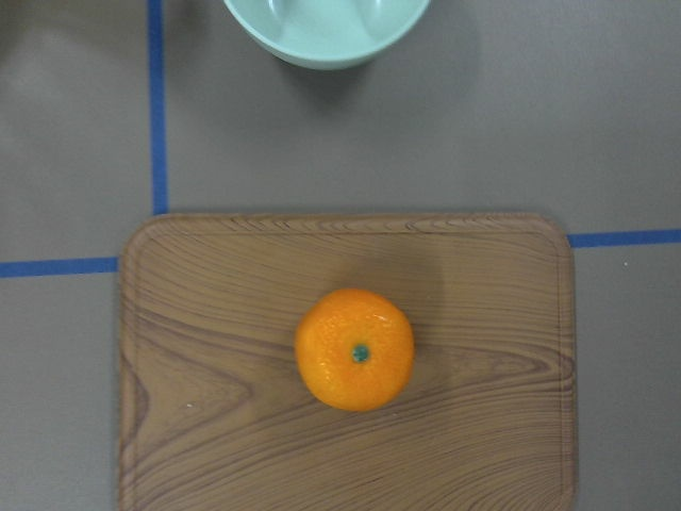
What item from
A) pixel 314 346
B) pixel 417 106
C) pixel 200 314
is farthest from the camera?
pixel 417 106

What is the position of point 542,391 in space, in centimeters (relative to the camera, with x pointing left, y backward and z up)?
(-13.5, -33.3, -8.9)

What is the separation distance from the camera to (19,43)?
329mm

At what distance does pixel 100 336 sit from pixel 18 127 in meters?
0.149

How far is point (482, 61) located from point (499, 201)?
0.332ft

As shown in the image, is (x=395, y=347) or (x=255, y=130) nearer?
(x=395, y=347)

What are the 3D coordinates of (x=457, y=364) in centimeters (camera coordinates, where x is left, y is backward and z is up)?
(-7.7, -33.0, -7.1)

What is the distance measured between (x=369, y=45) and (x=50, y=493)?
359 mm

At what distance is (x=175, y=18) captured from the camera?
1.108 ft

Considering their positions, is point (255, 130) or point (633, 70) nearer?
point (255, 130)

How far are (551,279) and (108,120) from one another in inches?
12.54

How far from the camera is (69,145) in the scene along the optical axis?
0.328 m

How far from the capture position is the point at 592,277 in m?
0.350

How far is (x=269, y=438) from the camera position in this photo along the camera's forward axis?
1.046 ft

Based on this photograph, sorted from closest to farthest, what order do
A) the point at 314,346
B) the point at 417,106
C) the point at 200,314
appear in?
the point at 314,346 → the point at 200,314 → the point at 417,106

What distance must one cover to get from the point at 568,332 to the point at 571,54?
199mm

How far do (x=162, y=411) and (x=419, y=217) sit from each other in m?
0.209

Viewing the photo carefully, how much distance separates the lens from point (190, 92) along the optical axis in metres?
0.336

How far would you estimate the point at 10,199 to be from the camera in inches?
12.73

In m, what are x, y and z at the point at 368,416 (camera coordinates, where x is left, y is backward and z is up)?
(-0.018, -0.324, -0.104)

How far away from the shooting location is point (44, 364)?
320 mm

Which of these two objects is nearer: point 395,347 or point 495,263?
point 395,347

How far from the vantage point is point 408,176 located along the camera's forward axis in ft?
1.127
